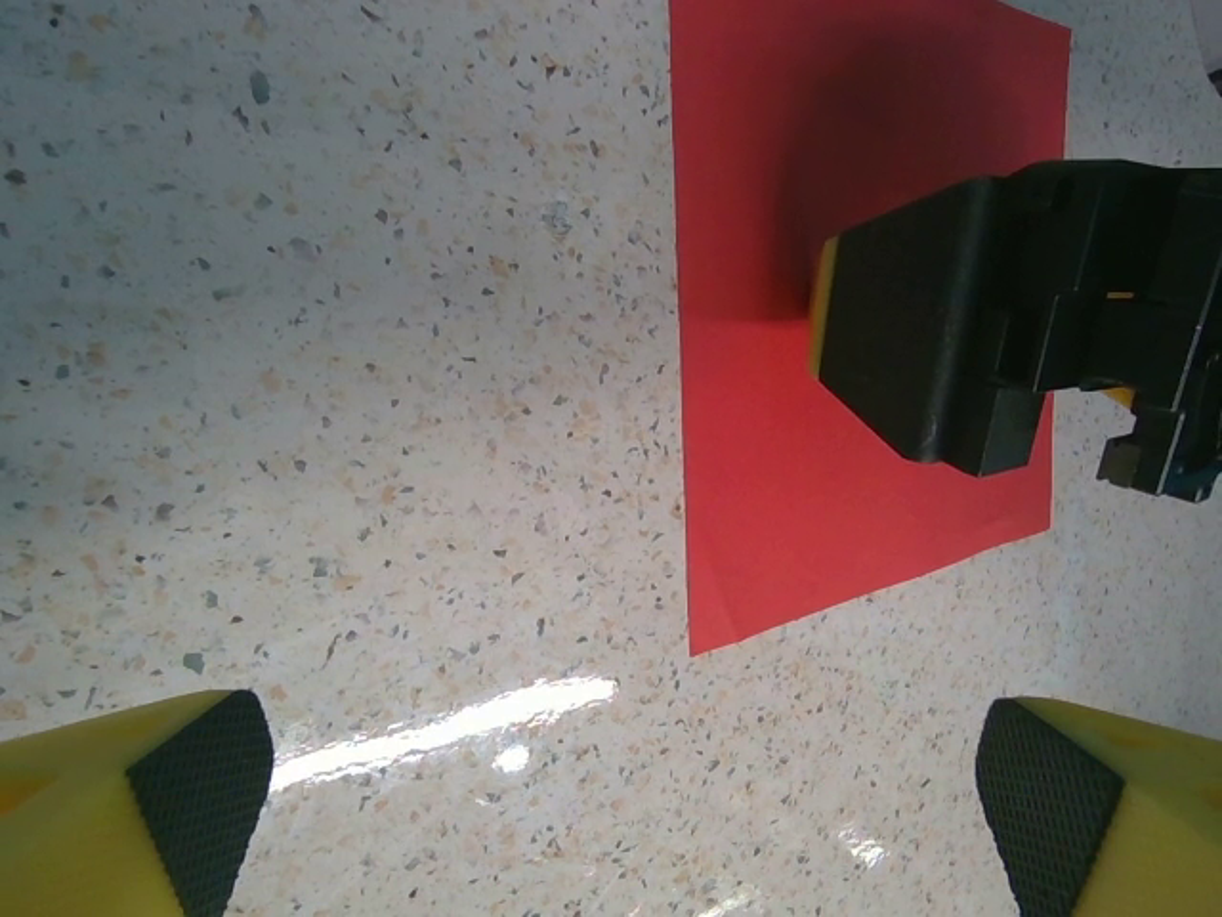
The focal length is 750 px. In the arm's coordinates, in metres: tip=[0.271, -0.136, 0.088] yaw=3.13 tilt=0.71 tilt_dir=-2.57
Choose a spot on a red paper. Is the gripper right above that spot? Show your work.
Red paper: at (825, 113)
Going straight down, the gripper lands at: (404, 587)
Gap right in the image ≈ 0.126 m
Gap up in the image ≈ 0.120 m
Image right, in the arm's axes = (cos(yaw), sin(yaw)) = (cos(3.13), sin(3.13)) = (-1.000, 0.012)
Image up, in the arm's axes = (-sin(yaw), cos(yaw)) = (-0.012, -1.000)
Move = gap right · image right + gap up · image up = 0.126 · (-1.000, 0.012) + 0.120 · (-0.012, -1.000) = (-0.127, -0.118) m
Goal = tip + move = (0.271, -0.136) + (-0.127, -0.118) = (0.144, -0.254) m
Distance to move = √((-0.127)² + (-0.118)²) = 0.173 m
Lined up (within 0.02 m)? 0.173 ≥ 0.02, so no
